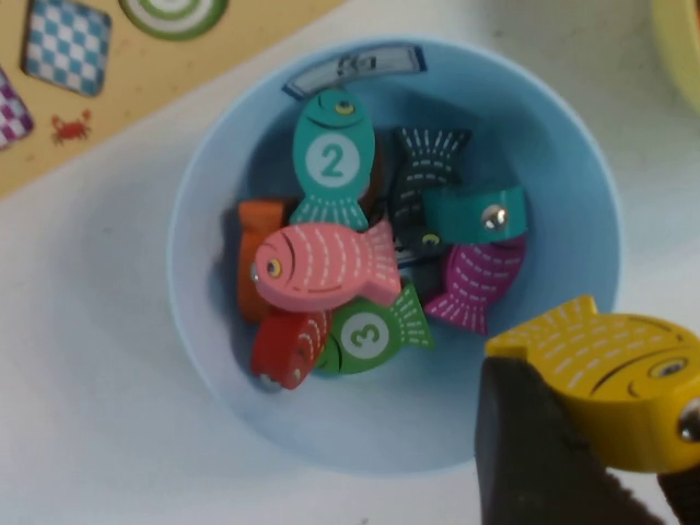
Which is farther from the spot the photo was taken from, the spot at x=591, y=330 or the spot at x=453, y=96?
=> The spot at x=453, y=96.
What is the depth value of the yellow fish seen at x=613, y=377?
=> 3.9 inches.
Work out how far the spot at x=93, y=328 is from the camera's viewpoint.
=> 9.0 inches.
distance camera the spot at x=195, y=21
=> 8.2 inches.
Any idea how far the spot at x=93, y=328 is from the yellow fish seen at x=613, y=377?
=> 7.1 inches.
